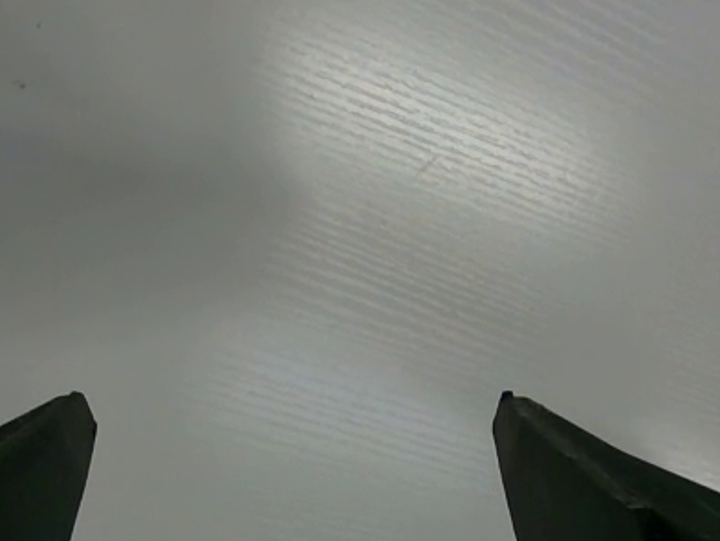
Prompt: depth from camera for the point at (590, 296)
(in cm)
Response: ~27.7 centimetres

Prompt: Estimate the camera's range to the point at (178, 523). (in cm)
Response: ~26.9 centimetres

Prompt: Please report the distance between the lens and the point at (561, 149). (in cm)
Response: ~25.1 centimetres

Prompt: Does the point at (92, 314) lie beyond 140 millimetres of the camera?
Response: Yes

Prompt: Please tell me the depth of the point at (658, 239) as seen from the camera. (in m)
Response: ~0.275 metres

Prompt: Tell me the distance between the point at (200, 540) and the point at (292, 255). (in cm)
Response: ~12.3 centimetres

